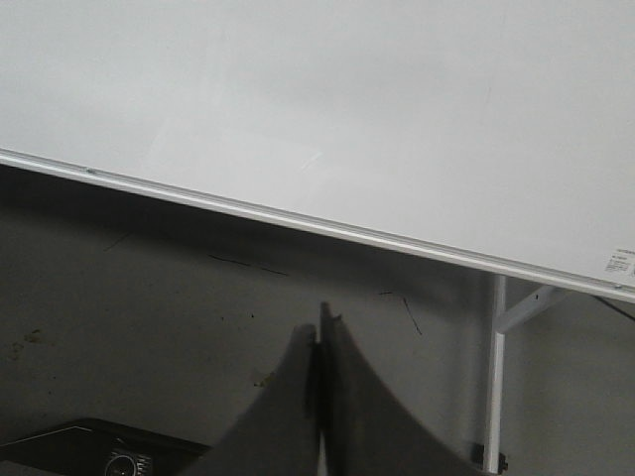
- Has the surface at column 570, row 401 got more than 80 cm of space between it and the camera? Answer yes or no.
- yes
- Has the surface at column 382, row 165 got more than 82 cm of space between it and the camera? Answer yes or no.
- no
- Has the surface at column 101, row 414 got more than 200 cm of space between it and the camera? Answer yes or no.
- no
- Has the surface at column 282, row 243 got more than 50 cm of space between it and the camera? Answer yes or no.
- yes
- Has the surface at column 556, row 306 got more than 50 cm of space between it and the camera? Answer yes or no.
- yes
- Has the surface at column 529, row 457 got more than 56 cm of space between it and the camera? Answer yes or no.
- yes
